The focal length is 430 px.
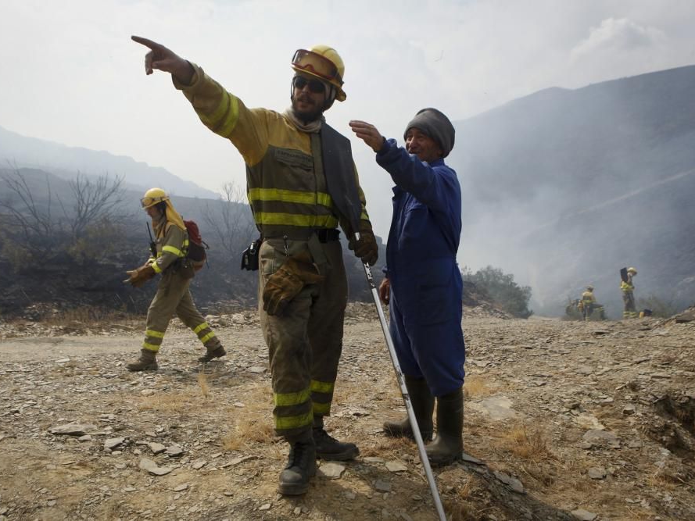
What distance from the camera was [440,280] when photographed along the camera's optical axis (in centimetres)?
269

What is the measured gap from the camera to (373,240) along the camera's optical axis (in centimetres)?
285

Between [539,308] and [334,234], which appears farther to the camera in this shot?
[539,308]

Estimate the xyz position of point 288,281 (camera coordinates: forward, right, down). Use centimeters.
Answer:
(231, -31, 11)

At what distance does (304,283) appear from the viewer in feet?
7.87

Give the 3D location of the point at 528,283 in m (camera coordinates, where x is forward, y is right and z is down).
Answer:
(61.72, 25.72, 3.30)

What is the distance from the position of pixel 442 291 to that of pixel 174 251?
3.93 meters

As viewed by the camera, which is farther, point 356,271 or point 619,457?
point 356,271

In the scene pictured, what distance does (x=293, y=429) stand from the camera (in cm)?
239

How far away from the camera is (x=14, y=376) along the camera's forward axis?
4.95 metres

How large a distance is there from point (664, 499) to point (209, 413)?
344 centimetres

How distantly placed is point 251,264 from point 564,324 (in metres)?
9.35

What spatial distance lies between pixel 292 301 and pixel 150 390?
3.10 meters

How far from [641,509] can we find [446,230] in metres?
2.12

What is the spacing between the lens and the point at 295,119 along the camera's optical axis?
2563mm

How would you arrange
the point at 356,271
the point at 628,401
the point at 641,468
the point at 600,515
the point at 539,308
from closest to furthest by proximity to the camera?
the point at 600,515 < the point at 641,468 < the point at 628,401 < the point at 356,271 < the point at 539,308

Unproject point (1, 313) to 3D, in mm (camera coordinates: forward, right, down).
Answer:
(10393, -8380, 1285)

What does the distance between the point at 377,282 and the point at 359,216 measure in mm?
18852

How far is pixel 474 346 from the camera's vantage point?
7179 millimetres

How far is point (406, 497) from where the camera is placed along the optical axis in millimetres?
2434

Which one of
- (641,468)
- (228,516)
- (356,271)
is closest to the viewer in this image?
(228,516)

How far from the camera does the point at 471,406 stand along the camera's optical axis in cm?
419

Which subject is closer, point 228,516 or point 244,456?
point 228,516
